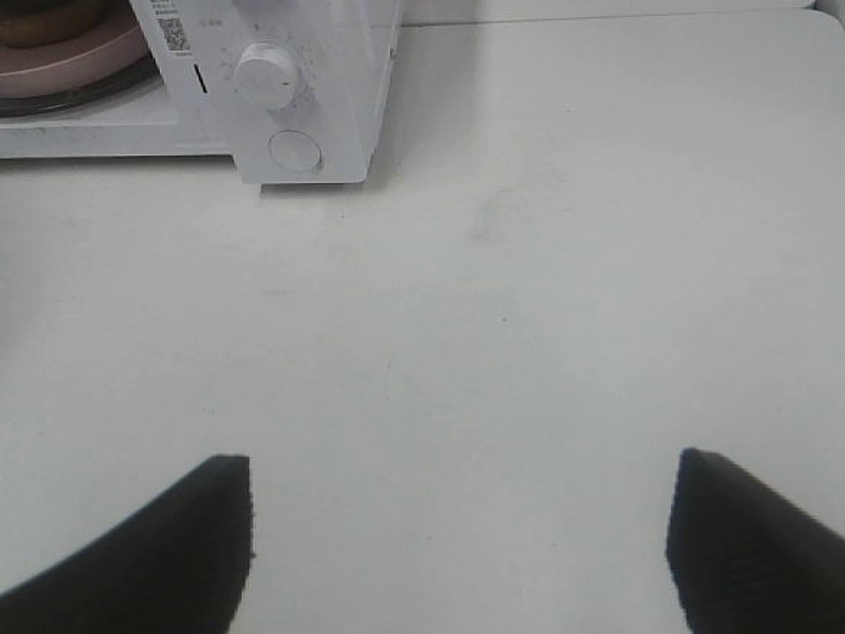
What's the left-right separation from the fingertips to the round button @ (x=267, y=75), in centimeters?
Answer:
left 11.1 centimeters
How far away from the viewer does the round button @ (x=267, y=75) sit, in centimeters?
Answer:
44.3 centimeters
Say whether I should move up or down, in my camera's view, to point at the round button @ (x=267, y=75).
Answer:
up
